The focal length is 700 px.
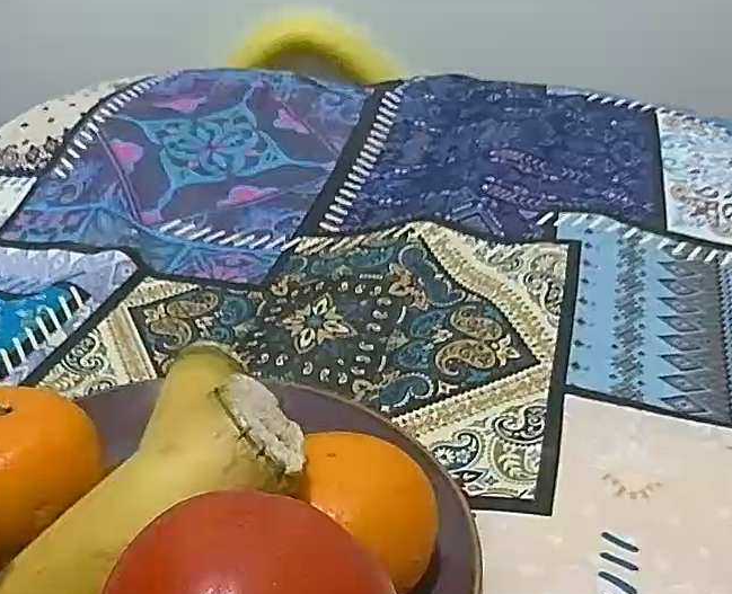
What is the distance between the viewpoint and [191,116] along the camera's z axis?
520mm

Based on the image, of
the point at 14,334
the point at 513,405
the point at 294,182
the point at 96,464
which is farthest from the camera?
the point at 294,182

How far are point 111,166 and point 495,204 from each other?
0.826 feet

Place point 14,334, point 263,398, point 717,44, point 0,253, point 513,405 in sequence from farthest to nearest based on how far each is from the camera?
point 717,44 → point 0,253 → point 14,334 → point 513,405 → point 263,398

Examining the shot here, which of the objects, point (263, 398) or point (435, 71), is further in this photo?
point (435, 71)

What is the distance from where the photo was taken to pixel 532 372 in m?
0.307

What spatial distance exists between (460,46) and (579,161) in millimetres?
859

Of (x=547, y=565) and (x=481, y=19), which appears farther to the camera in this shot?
(x=481, y=19)

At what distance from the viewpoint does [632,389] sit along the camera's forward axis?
0.990ft

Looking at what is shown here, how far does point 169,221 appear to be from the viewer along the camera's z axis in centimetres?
43.2

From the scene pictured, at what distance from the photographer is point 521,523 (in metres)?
0.230

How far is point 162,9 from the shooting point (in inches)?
48.32

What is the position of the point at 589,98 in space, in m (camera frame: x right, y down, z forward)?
(0.169, -0.155, 0.496)

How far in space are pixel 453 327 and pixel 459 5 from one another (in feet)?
3.338

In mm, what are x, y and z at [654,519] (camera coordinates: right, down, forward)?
(106, 72, 227)

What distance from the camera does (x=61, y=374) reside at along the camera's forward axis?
314 millimetres

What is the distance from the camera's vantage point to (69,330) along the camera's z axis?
33.7 centimetres

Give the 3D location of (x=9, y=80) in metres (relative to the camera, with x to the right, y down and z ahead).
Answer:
(-0.725, -0.507, 1.319)

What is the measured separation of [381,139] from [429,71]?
0.812 m

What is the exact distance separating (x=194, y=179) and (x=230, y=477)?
34.3 cm

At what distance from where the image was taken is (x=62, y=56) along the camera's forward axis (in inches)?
50.74

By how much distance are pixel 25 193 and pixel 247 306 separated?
0.686 feet

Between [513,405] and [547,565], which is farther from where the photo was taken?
[513,405]
